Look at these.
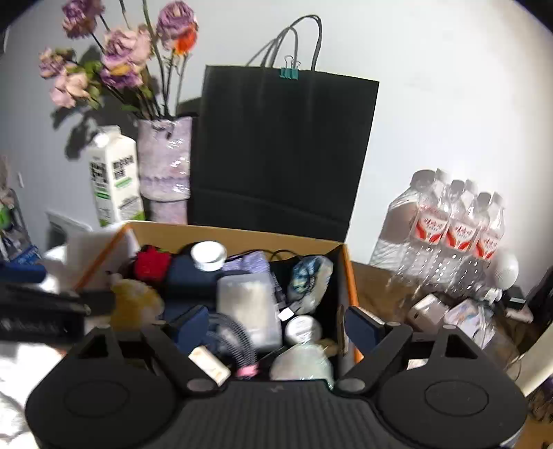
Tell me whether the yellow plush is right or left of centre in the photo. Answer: left
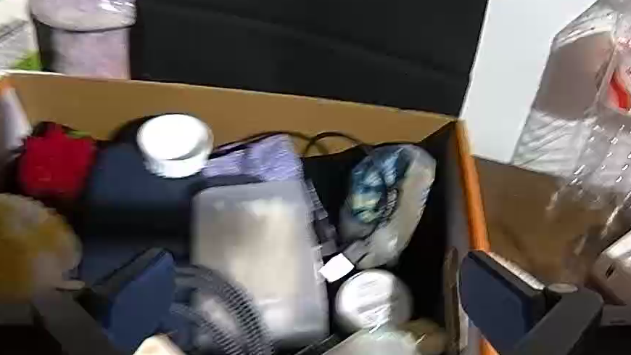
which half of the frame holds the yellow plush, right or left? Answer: left
